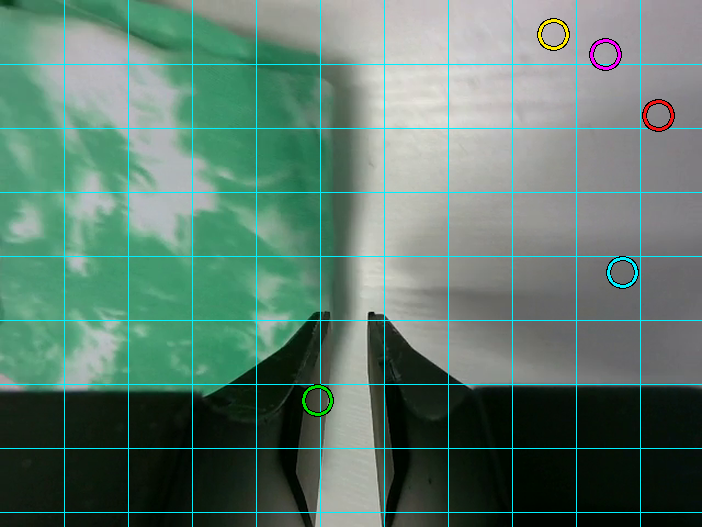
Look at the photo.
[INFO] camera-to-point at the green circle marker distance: 4.4 inches.
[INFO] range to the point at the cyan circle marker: 5.4 inches.
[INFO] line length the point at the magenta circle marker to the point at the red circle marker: 0.9 inches.
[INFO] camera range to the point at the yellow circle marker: 5.1 inches.
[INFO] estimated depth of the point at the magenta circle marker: 4.9 inches.
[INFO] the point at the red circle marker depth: 4.8 inches.
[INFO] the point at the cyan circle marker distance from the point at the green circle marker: 4.1 inches.
